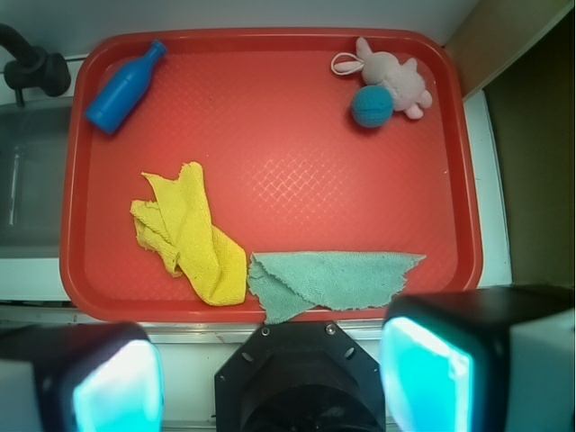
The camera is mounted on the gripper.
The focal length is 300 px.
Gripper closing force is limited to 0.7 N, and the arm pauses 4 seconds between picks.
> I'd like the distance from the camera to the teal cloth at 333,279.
0.280 m
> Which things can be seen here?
A red tray, a blue bottle, a yellow cloth, a teal cloth, a teal ball, a pale plush toy and parts of a gripper.
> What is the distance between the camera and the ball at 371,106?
0.280 m
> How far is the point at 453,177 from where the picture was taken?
0.307 m
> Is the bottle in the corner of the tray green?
No, it's blue.
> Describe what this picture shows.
A gripper's camera looks down on a red tray with a few small objects and cloths spread around its edges, leaving the middle empty.
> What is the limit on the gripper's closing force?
0.7 N
